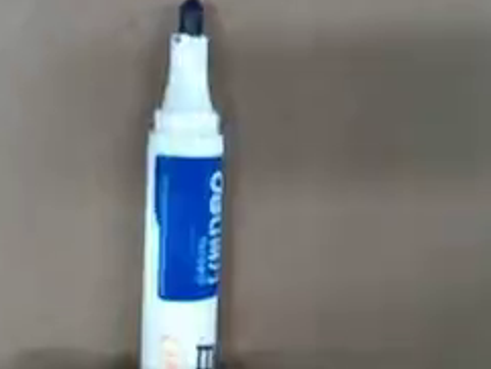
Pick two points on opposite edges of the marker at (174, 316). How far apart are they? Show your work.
Real span ~ 1.5 cm
Endpoints: (142, 315), (219, 318)
Span in pixels = sqrt((219 - 142)**2 + (318 - 315)**2) = 77 px
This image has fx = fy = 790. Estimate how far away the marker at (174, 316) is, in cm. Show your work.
Depth = focal length * real span / span in pixels = 790 * 1.5 / 77 = 15.4 cm
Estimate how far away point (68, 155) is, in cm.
16.4
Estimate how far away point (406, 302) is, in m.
0.17
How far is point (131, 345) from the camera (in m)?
0.17
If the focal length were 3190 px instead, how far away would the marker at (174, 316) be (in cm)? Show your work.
Depth = focal length * real span / span in pixels = 3190 * 1.5 / 77 = 62.1 cm
